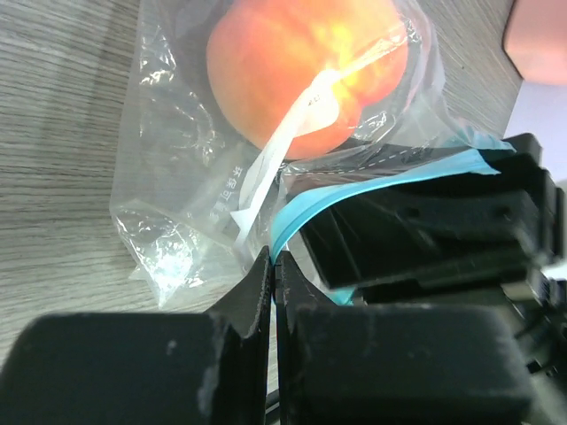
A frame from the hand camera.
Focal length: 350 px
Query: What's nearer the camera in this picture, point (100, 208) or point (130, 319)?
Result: point (130, 319)
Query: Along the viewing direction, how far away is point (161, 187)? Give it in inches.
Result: about 6.4 in
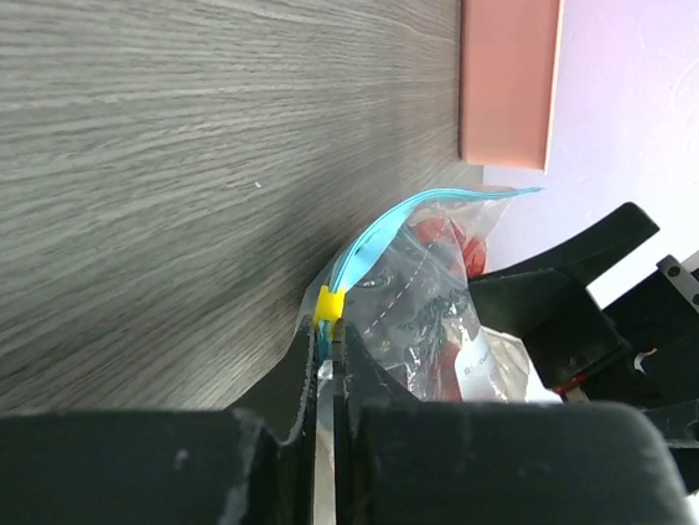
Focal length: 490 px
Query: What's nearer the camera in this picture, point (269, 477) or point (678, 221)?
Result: point (269, 477)
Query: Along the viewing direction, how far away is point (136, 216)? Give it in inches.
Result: about 4.5 in
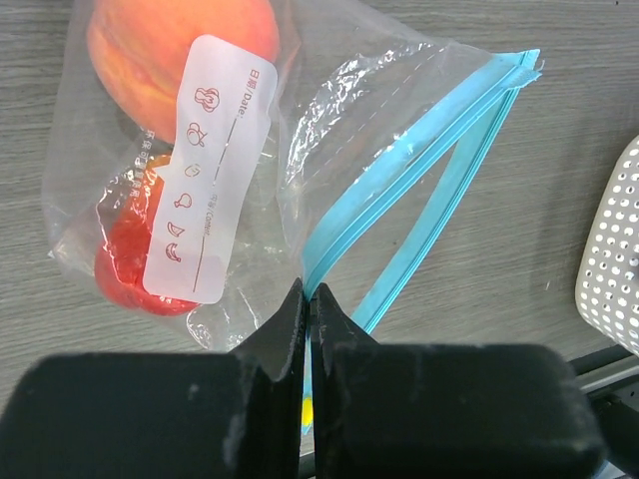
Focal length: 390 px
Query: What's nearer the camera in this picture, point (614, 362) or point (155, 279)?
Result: point (155, 279)
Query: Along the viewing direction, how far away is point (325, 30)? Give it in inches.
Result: about 9.4 in
